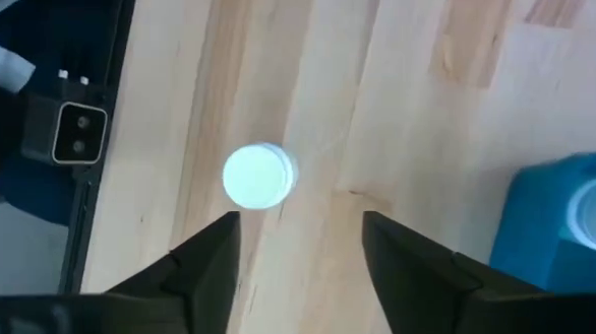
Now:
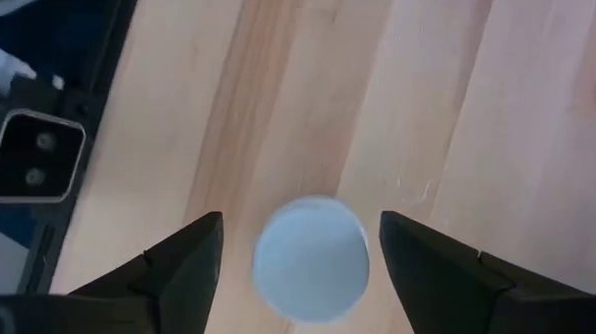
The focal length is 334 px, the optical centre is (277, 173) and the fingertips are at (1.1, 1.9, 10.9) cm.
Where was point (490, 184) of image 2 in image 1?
[382, 126]
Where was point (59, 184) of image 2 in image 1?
[93, 150]
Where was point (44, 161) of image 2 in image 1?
[82, 136]
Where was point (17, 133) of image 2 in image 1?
[67, 117]
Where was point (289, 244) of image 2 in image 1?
[245, 167]
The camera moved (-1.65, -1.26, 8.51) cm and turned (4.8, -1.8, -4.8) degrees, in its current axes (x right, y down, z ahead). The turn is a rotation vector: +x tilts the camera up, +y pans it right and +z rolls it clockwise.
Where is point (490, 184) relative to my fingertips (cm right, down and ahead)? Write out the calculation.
Same point in image 1: (382, 126)
Lens distortion: small
With the camera's turn undone = (382, 126) rotated by (-4.8, 1.8, 4.8) degrees = (395, 163)
Disparity in x = 395 − 490 = -95 px
Pixels from centre = 395 − 277 = 118 px
Depth = (focal length × move right − pixels from centre × move ahead) / disparity = (334 × (-1.65) − 118 × 8.51) / (-95) = (-551.1 − 1004.18) / (-95) = -1555.28 / (-95) = 16.4 cm
Right of the camera = (x − centre x) × depth / focal length = (490 − 277) × 16.4 / 334 = 10.5 cm
Down from the camera = (y − centre y) × depth / focal length = (184 − 173) × 16.4 / 334 = 0.5 cm
From the fingertips = (right, down, depth) − fingertips = (10.5, 0.5, 16.4) − (1.1, 1.9, 10.9) = (9.4, -1.4, 5.5) cm
Between the fingers? no
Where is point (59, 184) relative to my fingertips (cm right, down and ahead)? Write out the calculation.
Same point in image 1: (93, 150)
Lens distortion: small
With the camera's turn undone = (93, 150) rotated by (-4.8, 1.8, 4.8) degrees = (108, 164)
Disparity in x = 108 − 59 = 49 px
Pixels from centre = 108 − 277 = -169 px
Depth = (focal length × move right − pixels from centre × move ahead) / disparity = (334 × (-1.65) − (-169) × 8.51) / 49 = (-551.1 − (-1438.19)) / 49 = 887.09 / 49 = 18.1 cm
Right of the camera ≈ -12.0 cm
Down from the camera ≈ 0.6 cm
From the fingertips = (right, down, depth) − fingertips = (-12.0, 0.6, 18.1) − (1.1, 1.9, 10.9) = (-13.1, -1.3, 7.2) cm
Between the fingers? no
